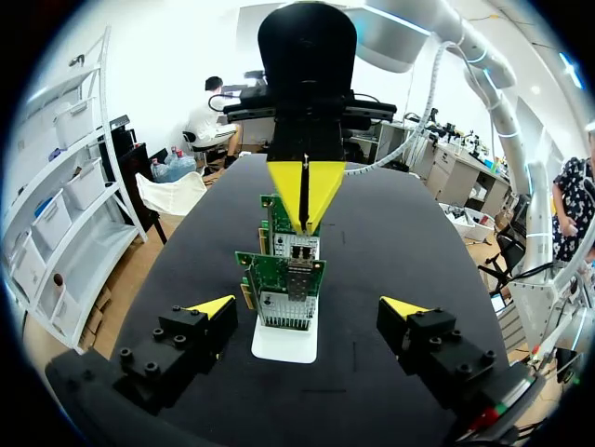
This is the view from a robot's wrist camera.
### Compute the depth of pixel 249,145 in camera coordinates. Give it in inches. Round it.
~113 in

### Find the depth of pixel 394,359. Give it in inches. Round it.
~8 in

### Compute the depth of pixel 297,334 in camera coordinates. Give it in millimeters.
~224 mm

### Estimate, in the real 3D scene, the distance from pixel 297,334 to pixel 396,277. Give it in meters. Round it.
~0.20 m

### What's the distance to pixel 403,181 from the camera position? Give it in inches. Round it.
~24 in

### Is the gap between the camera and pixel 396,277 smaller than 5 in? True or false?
false

